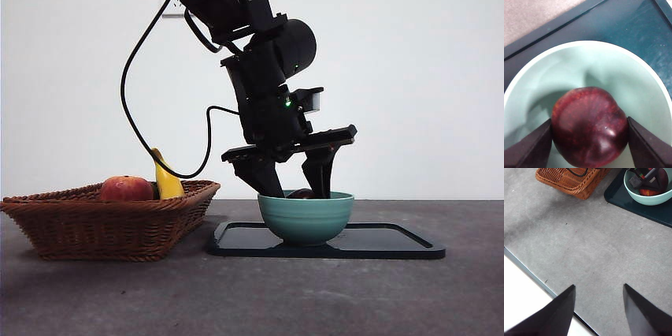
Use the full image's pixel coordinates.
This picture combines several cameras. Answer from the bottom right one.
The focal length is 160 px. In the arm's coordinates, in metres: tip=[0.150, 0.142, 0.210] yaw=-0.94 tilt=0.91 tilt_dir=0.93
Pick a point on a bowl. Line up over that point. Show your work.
Bowl: pixel (651, 198)
Where the gripper would land: (636, 315)
Gap right in the image ≈ 0.059 m
Gap up in the image ≈ 0.203 m
Image right, in the arm's axes = (cos(yaw), sin(yaw)) = (cos(-0.94), sin(-0.94)) = (0.590, -0.808)
Image up, in the arm's axes = (-sin(yaw), cos(yaw)) = (0.808, 0.590)
Move = gap right · image right + gap up · image up = 0.059 · (0.590, -0.808) + 0.203 · (0.808, 0.590) = (0.199, 0.072) m
Target = tip + move = (0.150, 0.142) + (0.199, 0.072) = (0.349, 0.214) m
Length of the move = √(0.199² + 0.072²) = 0.212 m
Lined up to begin with (within 0.02 m)? 0.212 ≥ 0.02, so no
